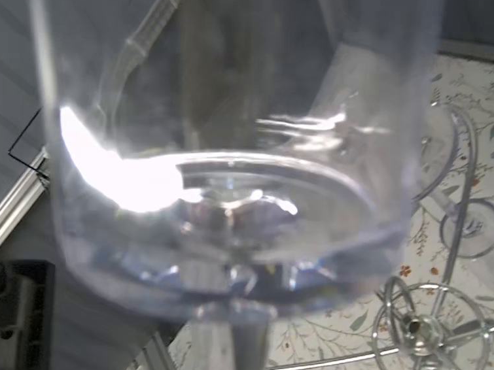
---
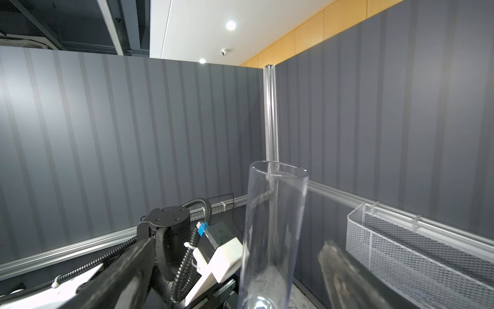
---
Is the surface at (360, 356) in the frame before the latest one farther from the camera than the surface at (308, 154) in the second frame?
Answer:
No
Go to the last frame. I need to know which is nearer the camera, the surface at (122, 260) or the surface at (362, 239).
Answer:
surface at (122, 260)
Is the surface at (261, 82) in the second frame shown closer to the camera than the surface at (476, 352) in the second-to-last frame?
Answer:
No
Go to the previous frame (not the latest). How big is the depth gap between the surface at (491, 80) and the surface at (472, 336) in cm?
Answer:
19.2
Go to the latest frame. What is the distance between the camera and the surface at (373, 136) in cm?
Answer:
48.0
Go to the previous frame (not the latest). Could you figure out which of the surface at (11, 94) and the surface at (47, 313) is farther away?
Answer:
surface at (11, 94)
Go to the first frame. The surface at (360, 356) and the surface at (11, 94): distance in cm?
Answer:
58.5
